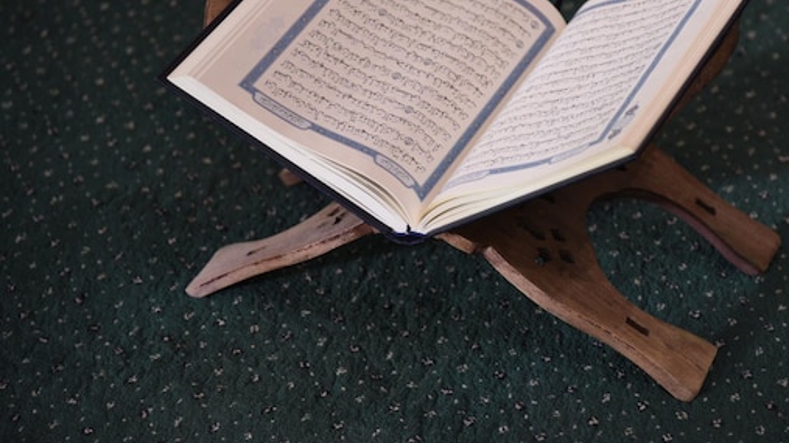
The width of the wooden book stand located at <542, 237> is 6.6 inches.
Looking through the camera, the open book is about 35.2 inches away.
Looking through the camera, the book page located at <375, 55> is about 35.1 inches away.
